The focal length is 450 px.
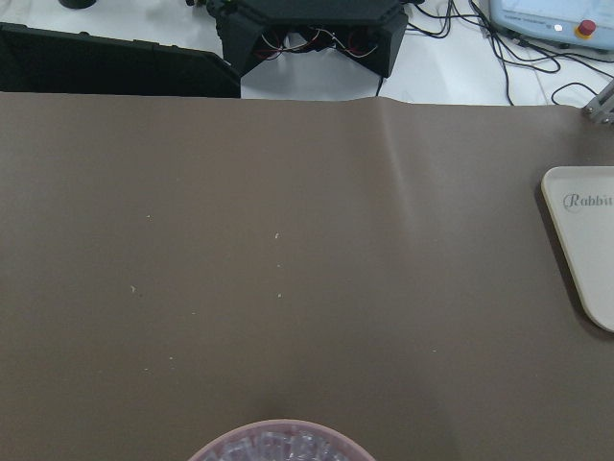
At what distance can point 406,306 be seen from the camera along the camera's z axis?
49.7 cm

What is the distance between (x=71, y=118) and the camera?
0.550m

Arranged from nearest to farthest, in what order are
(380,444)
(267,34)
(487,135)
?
(380,444) < (487,135) < (267,34)

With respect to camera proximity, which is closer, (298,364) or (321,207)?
(298,364)

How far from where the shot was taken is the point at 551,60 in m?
0.853

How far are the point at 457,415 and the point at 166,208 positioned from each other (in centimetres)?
38.5

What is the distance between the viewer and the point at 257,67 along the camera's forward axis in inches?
29.78

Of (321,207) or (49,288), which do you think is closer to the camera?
(49,288)

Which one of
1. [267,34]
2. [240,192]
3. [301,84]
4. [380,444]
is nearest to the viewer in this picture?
[380,444]

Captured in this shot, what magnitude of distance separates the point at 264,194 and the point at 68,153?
23.7 cm

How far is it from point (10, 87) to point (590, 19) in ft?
3.363

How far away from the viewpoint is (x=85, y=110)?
557mm

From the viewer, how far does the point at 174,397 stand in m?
0.430

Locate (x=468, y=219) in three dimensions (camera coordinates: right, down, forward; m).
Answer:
(0.200, -0.017, 0.555)

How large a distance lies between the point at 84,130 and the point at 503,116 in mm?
558

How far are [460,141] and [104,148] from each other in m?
0.459

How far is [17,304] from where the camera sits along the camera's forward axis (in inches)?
17.69

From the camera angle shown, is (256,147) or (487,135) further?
(487,135)

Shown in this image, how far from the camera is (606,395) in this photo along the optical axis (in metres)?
0.481

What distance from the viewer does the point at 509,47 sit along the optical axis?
2.801 ft

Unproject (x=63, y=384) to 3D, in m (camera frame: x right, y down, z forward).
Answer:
(-0.232, 0.144, 0.423)

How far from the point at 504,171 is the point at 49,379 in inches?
22.76

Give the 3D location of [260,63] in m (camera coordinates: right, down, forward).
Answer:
(-0.080, -0.288, 0.760)
